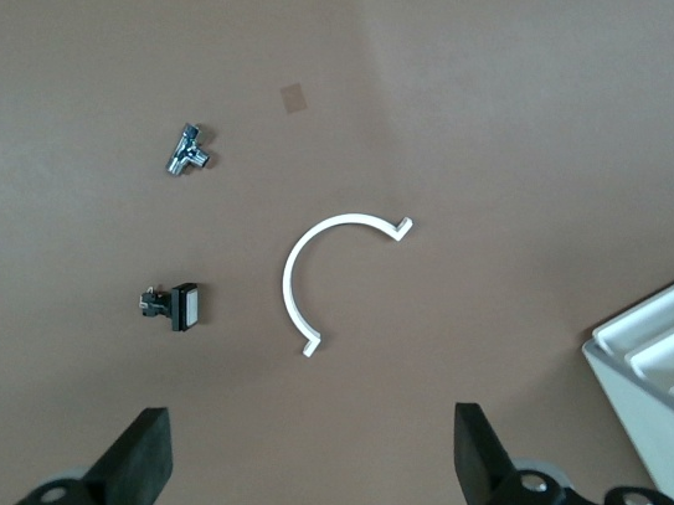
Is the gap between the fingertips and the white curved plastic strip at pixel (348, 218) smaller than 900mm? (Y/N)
Y.

